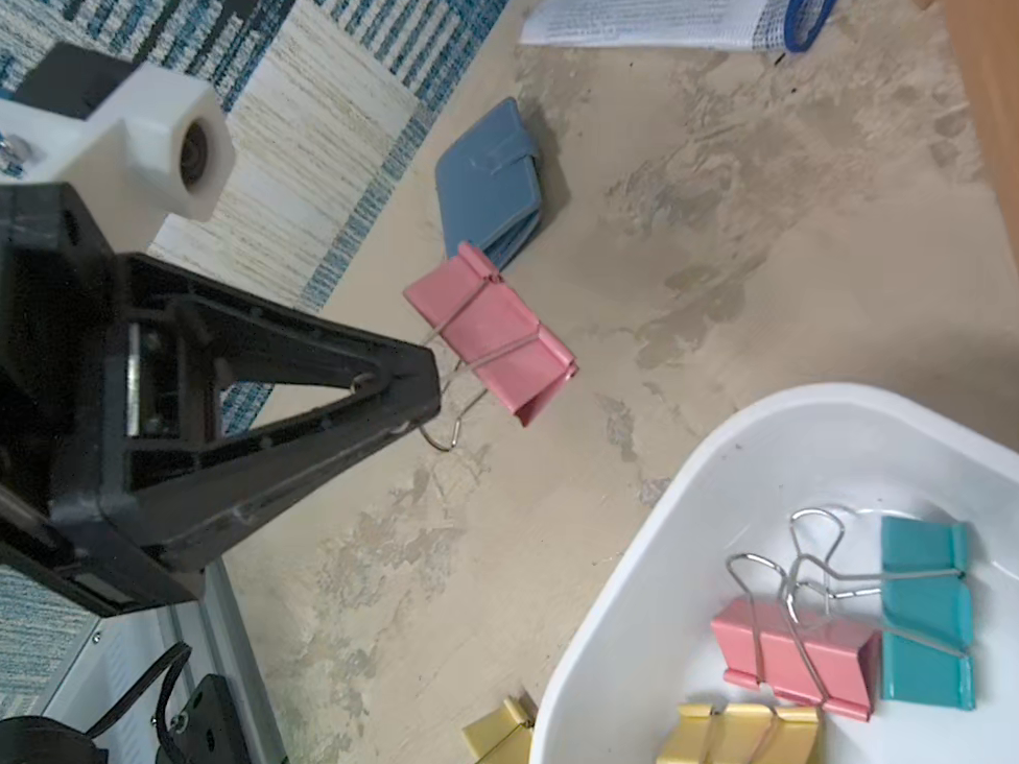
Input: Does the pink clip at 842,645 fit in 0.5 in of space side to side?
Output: No.
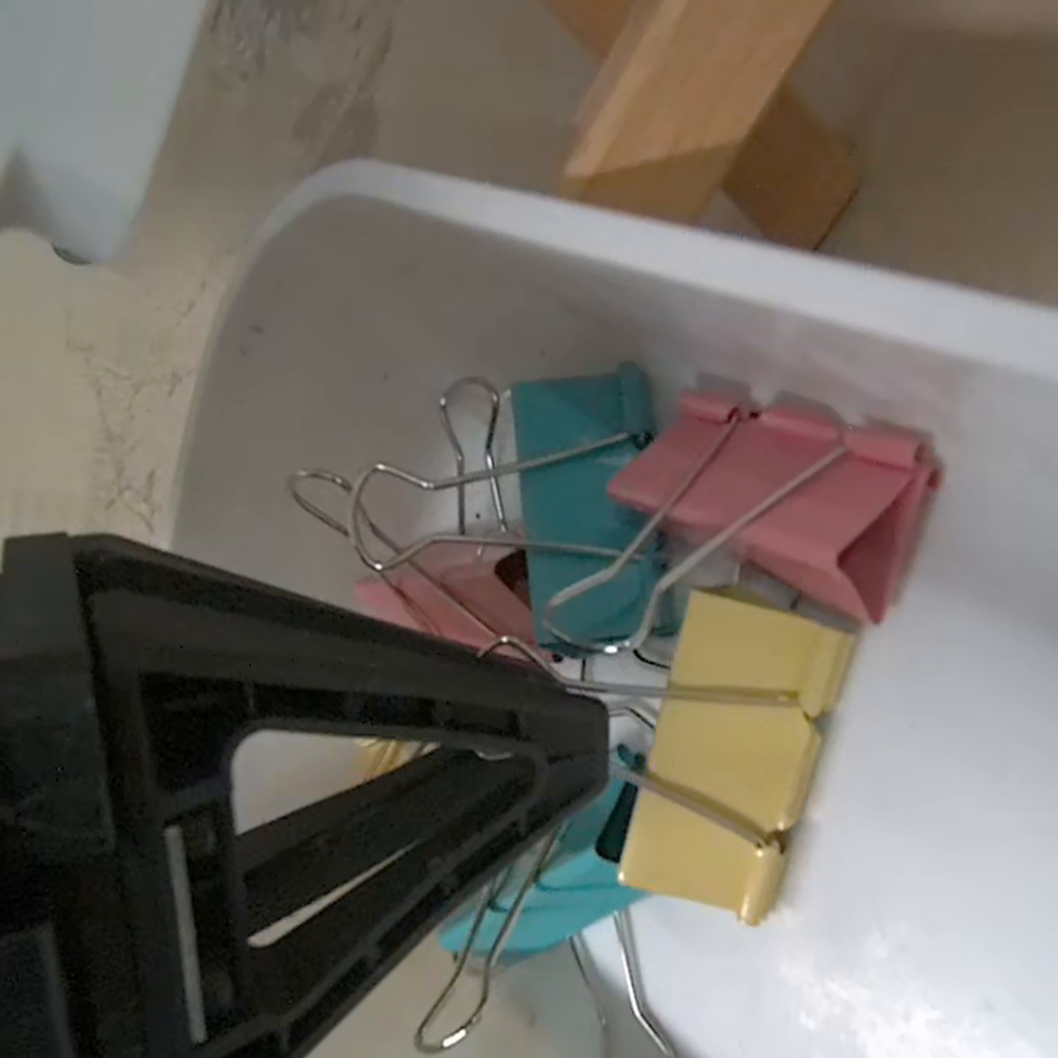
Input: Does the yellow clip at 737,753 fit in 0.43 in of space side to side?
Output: No.
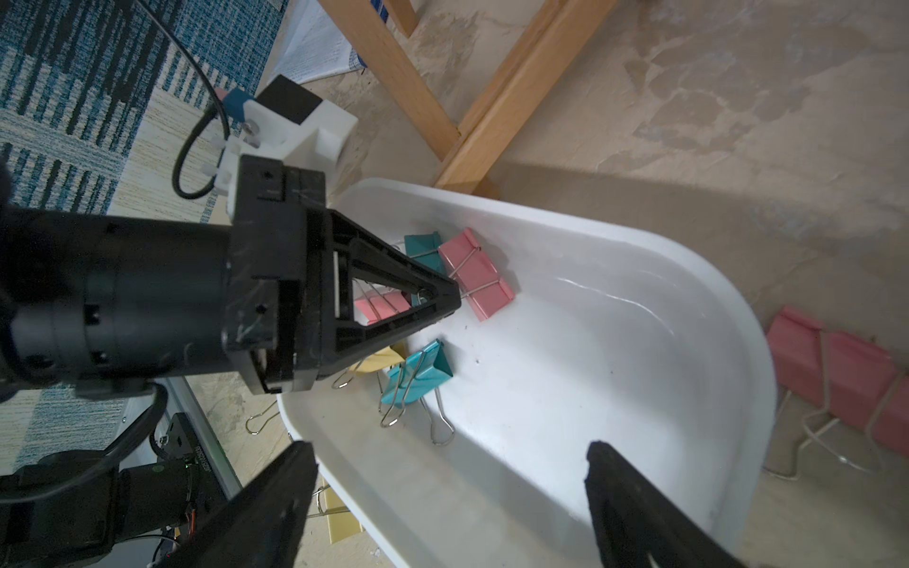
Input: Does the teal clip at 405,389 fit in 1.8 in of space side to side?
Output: Yes.
